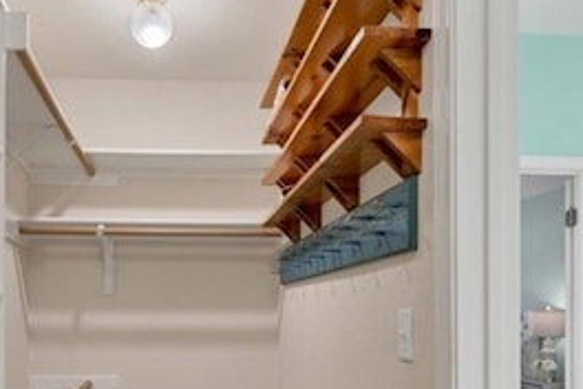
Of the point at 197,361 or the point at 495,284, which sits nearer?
the point at 495,284

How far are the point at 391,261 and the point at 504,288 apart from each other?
0.39 meters

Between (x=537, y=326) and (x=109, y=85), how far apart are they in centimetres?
353

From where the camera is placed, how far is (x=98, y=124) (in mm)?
3244

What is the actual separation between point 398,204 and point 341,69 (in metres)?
0.34

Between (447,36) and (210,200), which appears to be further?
(210,200)

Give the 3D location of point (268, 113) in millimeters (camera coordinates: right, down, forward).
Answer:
(-137, -395, 3448)

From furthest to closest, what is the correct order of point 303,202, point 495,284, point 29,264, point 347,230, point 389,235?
point 29,264
point 303,202
point 347,230
point 389,235
point 495,284

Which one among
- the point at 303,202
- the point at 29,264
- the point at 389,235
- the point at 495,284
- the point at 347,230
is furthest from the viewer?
the point at 29,264

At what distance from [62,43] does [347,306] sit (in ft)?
5.86

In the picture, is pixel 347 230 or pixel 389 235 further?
pixel 347 230

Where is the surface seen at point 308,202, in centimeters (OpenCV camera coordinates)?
(5, 4, 243)

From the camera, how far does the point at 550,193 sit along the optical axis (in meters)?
5.06

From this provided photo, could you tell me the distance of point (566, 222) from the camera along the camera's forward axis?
313 centimetres

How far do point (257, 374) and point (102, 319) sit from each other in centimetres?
83

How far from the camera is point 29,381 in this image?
114 inches

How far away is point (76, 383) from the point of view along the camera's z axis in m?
2.95

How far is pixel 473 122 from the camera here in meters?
1.27

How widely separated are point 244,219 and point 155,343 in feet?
2.49

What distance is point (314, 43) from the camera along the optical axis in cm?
194

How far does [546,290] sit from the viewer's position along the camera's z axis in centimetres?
542

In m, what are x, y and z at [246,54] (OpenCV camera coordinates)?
(-0.22, -0.62, 3.09)

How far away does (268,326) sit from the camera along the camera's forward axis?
3.24 m
